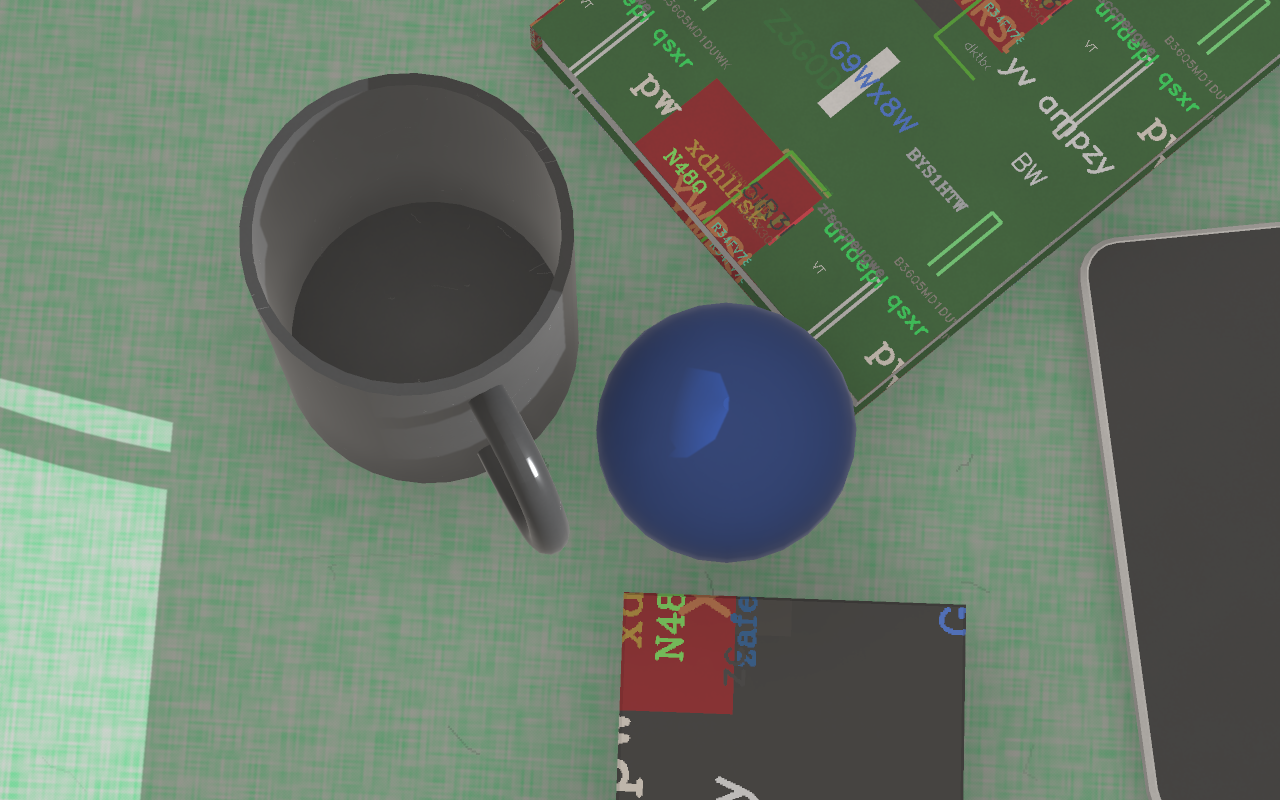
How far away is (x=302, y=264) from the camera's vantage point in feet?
2.88

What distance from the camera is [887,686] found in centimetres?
84.3

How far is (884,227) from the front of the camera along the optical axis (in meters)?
0.88

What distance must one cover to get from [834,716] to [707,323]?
0.10 m

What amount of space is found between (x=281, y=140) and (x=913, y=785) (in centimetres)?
22.7

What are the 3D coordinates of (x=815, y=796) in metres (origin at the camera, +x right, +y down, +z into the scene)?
(0.044, 0.100, 0.836)

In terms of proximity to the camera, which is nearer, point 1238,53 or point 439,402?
point 439,402

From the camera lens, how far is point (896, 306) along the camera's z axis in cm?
87.3

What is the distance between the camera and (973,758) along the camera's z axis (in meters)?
0.87

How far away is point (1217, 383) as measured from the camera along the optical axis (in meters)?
0.88

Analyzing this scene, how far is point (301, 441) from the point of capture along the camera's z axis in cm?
88.3

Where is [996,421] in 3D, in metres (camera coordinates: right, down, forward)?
(0.095, 0.006, 0.886)

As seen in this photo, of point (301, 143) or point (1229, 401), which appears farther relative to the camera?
point (1229, 401)

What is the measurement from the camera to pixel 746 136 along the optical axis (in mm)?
883

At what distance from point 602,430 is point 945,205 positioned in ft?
0.38

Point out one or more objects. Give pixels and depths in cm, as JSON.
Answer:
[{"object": "ball", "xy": [726, 432], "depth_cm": 81.7}]

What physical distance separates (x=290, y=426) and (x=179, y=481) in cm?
3.3
